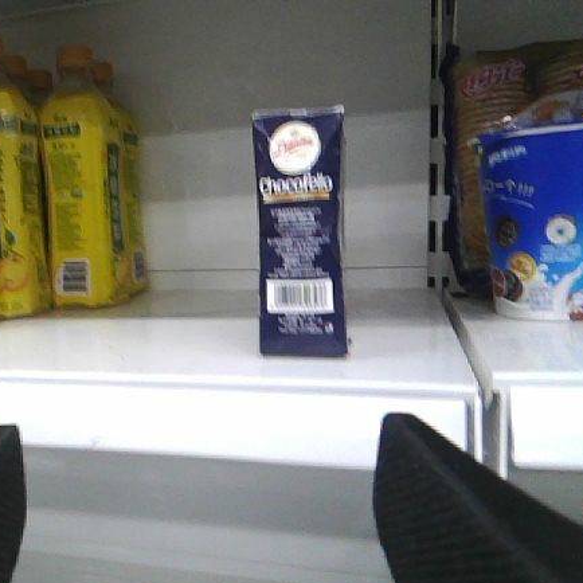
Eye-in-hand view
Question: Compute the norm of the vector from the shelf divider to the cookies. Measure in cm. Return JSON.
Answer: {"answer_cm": 31.1}

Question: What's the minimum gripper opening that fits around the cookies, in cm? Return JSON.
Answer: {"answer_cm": 3.6}

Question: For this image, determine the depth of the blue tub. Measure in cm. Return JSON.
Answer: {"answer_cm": 35.7}

